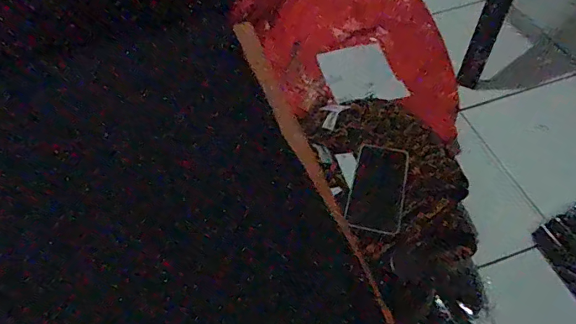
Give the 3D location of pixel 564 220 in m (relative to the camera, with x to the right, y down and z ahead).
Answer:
(0.415, 0.088, 0.657)

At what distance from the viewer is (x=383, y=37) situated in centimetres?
99.5

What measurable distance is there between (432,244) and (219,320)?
30.6cm

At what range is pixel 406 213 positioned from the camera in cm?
59.0

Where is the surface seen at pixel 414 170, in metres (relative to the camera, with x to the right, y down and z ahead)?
(0.186, 0.013, 0.642)

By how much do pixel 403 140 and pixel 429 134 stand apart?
0.142 feet

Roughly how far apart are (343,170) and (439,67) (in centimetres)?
42.1

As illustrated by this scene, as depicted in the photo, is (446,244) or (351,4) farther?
(351,4)

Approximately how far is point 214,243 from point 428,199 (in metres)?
0.321

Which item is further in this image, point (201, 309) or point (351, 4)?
point (351, 4)

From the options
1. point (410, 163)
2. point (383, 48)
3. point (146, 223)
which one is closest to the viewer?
point (146, 223)

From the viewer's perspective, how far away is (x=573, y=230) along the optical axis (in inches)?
25.46

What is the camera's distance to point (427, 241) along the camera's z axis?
23.11 inches

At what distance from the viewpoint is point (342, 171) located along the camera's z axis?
0.644m

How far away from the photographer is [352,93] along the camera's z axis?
0.893 m

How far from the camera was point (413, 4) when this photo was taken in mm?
1061

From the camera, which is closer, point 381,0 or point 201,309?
point 201,309

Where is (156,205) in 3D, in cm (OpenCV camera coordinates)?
(-12.4, 4.1, 41.1)

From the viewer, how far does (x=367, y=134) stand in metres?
0.696

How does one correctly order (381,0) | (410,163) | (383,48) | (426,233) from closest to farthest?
1. (426,233)
2. (410,163)
3. (383,48)
4. (381,0)

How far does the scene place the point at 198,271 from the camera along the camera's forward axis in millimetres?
440

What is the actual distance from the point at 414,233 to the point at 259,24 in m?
0.600

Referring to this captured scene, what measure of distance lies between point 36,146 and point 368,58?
0.746 meters
